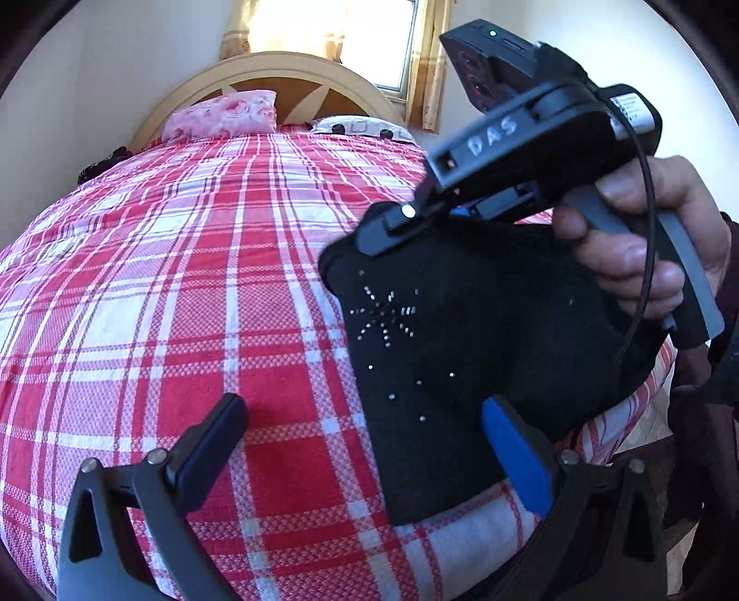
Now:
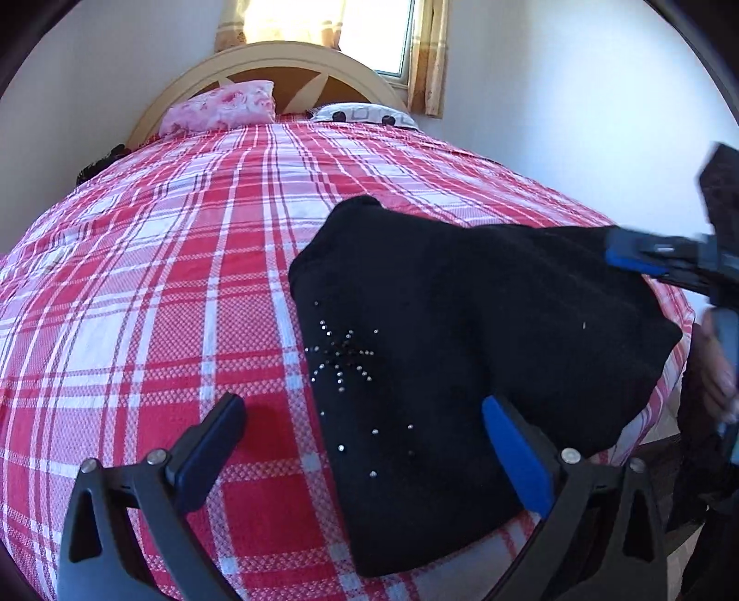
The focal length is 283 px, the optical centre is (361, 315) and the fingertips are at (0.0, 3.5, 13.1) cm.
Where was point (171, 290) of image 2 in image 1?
[190, 277]
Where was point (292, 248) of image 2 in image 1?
[303, 247]
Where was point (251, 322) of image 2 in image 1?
[271, 305]
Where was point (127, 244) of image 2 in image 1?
[141, 237]
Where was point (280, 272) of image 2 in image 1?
[294, 265]
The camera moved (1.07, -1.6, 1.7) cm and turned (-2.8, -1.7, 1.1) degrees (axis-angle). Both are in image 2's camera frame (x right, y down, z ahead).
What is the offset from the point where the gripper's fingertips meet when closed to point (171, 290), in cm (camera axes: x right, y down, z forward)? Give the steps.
Same point in image 1: (190, 277)
Lens distortion: too large to triangulate
Estimated depth ≈ 15.5 cm
Right of the camera ≈ -12.5 cm
Down from the camera ≈ -1.6 cm
Offset = (right, down, depth) - fingertips = (-12.5, -1.6, 15.5) - (0.0, 3.5, 13.1) = (-12.5, -5.1, 2.4) cm
Would the fingertips close on that exact spot? no
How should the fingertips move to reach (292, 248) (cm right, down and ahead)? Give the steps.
Same point in image 1: (303, 247)
Lens distortion: small
Corrected for the turn = (303, 247) rotated by (2.8, 1.7, -1.1) degrees = (310, 234)
Shift in x = 310 - 292 = 18 px
Pixels from centre = 310 - 361 = -51 px
Depth = (focal length · move right - pixels from centre · move ahead) / shift = (283 · 1.07 - (-51) · 1.7) / 18 = (302.81 - (-86.7)) / 18 = 389.51 / 18 = 21.6 cm
Right of the camera ≈ -5.5 cm
Down from the camera ≈ -5.3 cm
Offset = (right, down, depth) - fingertips = (-5.5, -5.3, 21.6) - (0.0, 3.5, 13.1) = (-5.5, -8.8, 8.5) cm
Would the fingertips close on that exact spot? no
